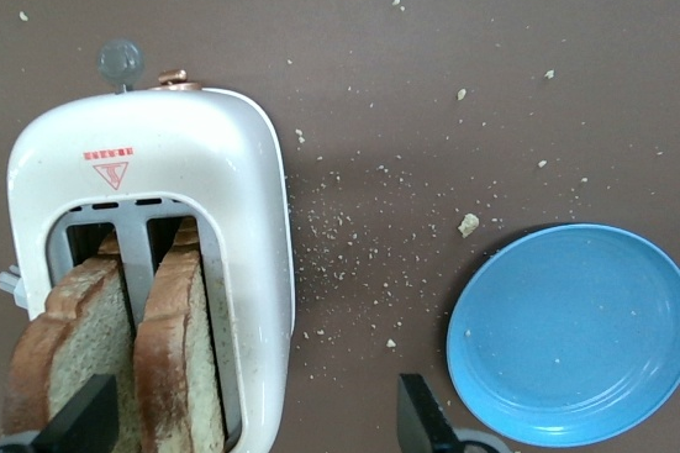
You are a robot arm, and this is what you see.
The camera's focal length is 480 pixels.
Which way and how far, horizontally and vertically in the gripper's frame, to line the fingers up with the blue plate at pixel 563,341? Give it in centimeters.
24.4 cm to the right, then 7.6 cm down
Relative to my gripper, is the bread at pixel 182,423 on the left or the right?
Left
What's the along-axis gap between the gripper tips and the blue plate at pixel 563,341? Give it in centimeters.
23.5 cm
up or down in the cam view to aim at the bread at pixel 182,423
Down
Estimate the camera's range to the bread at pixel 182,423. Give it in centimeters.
17.4 cm
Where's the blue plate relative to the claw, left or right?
Right
